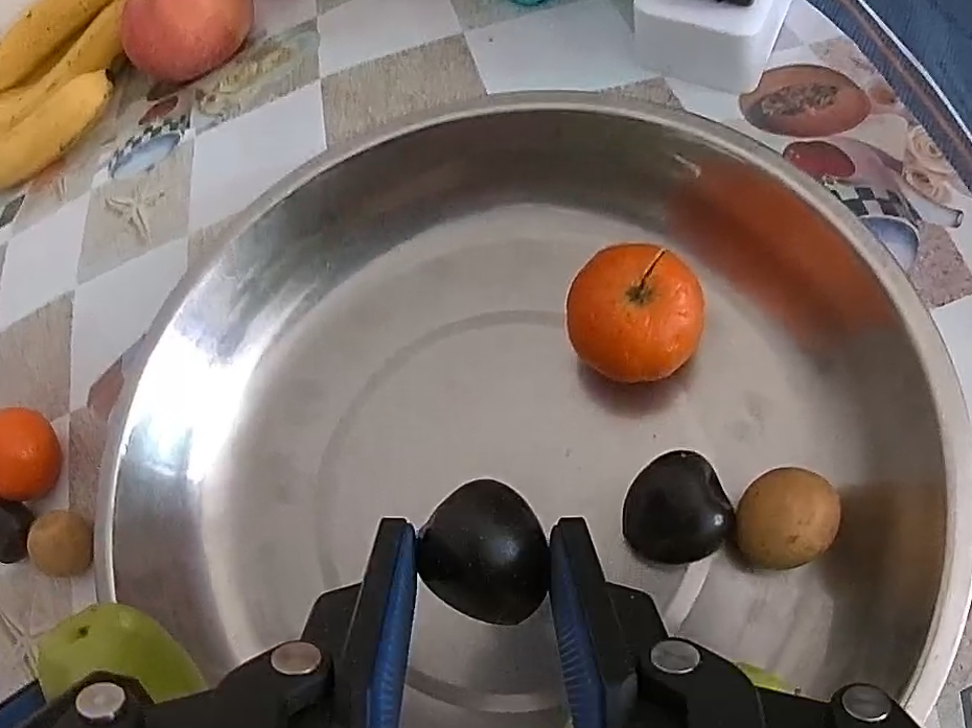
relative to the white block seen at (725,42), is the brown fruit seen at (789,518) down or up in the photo down
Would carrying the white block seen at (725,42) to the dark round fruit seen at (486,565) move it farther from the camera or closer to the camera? closer
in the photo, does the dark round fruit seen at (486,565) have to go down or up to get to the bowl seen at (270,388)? up
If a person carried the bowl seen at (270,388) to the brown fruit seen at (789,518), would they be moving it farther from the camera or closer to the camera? closer
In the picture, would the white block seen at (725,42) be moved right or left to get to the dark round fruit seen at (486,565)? left
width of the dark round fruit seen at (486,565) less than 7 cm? Yep
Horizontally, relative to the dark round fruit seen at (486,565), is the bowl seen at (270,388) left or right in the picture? left
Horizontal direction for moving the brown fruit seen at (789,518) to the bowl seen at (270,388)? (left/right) left
